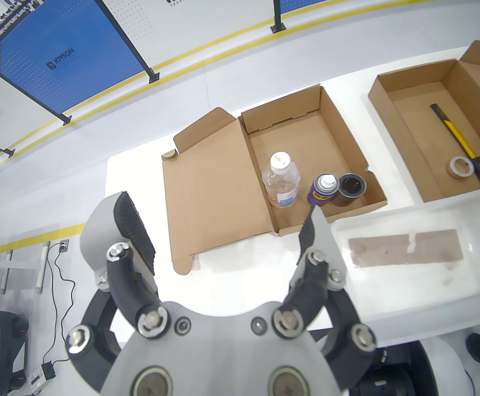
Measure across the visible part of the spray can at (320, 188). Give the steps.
Physical size ≈ 4.5 cm
Endpoints: (312, 185), (335, 195)
Apparent size = √((335 - 312)² + (195 - 185)²) = 25 px
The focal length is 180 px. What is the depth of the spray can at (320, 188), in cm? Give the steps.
Depth = focal length · physical size / apparent size = 180 · 4.5 / 25 = 32.4 cm
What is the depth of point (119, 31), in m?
1.601
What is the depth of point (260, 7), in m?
1.633
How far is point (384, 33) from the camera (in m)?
1.409
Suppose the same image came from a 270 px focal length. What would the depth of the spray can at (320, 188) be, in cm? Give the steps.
Depth = focal length · physical size / apparent size = 270 · 4.5 / 25 = 48.6 cm
